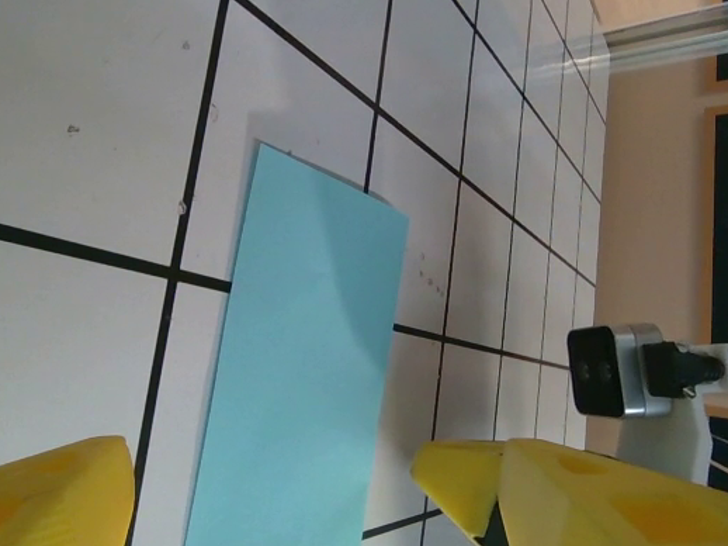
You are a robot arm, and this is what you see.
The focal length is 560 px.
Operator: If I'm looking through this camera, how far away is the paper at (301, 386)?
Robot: 224 mm.
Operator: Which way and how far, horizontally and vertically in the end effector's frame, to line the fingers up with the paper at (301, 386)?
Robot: 4 mm to the left / 72 mm down.
